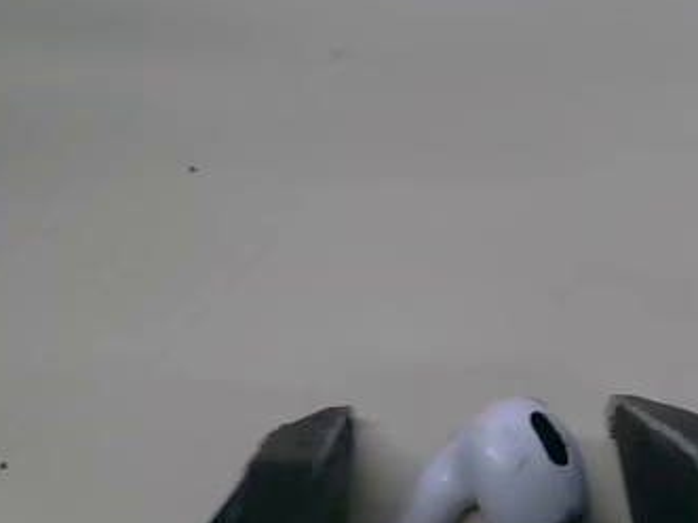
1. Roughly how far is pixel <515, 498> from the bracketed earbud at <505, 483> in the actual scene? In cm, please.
0.2 cm
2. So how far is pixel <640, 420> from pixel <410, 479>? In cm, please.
2.8 cm
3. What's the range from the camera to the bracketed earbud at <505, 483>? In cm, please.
8.7 cm
